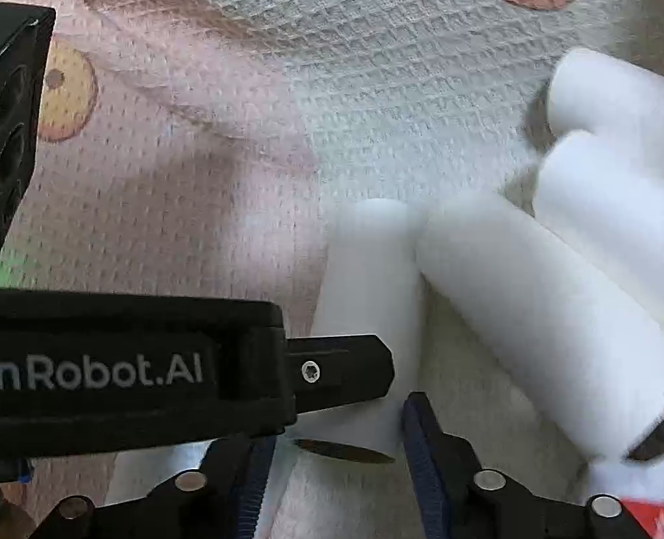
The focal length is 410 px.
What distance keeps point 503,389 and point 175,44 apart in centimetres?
20.8

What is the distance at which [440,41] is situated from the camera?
0.487 ft

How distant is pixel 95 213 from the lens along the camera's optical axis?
0.555 feet

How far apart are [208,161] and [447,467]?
0.171 m

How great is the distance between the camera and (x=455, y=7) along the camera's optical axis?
13.4 centimetres

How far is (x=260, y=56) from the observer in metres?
0.176

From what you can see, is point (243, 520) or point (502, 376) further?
point (502, 376)

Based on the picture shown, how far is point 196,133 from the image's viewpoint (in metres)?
0.189

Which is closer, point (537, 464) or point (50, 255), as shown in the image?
point (537, 464)

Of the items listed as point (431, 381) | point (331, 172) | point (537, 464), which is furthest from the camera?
point (331, 172)

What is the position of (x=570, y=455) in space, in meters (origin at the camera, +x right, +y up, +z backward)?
(0.070, -0.053, -0.094)

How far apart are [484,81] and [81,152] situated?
0.620 ft

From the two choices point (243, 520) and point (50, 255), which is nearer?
point (243, 520)

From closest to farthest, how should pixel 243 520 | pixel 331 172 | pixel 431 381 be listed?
pixel 243 520 < pixel 431 381 < pixel 331 172

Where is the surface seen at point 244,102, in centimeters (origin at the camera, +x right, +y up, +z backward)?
(-4.2, 8.1, -18.2)

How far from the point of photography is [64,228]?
0.533 feet

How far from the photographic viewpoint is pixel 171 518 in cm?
6.0

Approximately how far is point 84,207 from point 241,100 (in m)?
0.092

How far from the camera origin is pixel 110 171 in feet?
0.564

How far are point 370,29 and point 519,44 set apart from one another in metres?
0.064

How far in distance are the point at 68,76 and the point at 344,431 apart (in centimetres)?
21.4

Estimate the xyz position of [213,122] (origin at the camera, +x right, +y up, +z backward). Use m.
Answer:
(-0.058, 0.073, -0.186)

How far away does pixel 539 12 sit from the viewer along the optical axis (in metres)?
0.120
